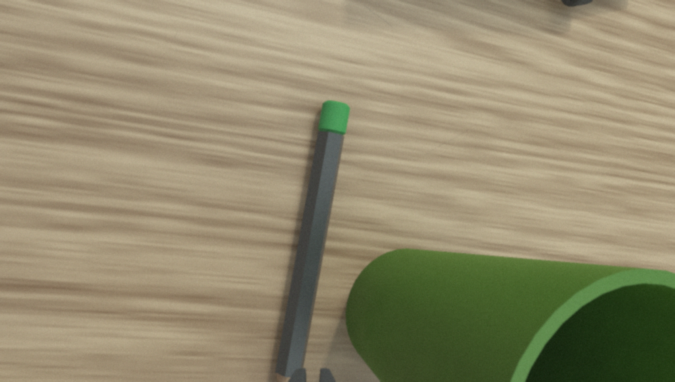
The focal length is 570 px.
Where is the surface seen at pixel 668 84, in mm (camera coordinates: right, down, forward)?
(148, -48, 255)

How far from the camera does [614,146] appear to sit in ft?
0.808

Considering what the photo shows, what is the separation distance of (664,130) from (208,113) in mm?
201

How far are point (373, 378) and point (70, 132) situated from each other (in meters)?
0.135

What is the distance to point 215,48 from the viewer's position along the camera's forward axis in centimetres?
18.9

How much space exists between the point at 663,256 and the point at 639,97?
0.073 meters

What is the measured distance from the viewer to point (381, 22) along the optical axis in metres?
0.208

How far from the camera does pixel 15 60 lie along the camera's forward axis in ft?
0.556

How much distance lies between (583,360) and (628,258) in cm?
10.6

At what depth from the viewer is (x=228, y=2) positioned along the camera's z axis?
0.189 metres

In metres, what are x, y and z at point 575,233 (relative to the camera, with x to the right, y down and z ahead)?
(0.101, 0.018, 0.241)

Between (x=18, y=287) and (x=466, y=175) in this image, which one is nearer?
(x=18, y=287)

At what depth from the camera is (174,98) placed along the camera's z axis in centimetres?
18.5

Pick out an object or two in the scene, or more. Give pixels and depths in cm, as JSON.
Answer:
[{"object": "pencil", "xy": [312, 239], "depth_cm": 19.3}, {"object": "cup", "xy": [511, 319], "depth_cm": 11.6}]

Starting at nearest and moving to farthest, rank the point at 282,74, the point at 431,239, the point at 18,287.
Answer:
the point at 18,287
the point at 282,74
the point at 431,239

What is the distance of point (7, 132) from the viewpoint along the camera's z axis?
0.170 meters

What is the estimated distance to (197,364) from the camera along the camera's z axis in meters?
0.191
